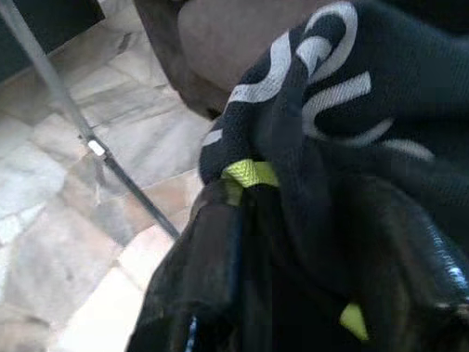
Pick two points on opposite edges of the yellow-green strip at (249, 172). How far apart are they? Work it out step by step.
Actual span ~ 1.2 cm
Edge pixels: (222, 174), (274, 172)
Span in pixels = sqrt((274 - 222)**2 + (174 - 172)**2) = 52 px
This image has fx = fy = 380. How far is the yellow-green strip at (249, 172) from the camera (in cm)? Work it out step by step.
Distance from the camera = focal length * actual span / span in pixels = 380 * 1.2 / 52 = 8.8 cm
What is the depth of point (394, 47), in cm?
9.4
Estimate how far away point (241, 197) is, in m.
0.079
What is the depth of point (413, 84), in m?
0.097
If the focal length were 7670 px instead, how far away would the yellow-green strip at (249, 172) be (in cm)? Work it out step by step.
Distance from the camera = focal length * actual span / span in pixels = 7670 * 1.2 / 52 = 177.0 cm
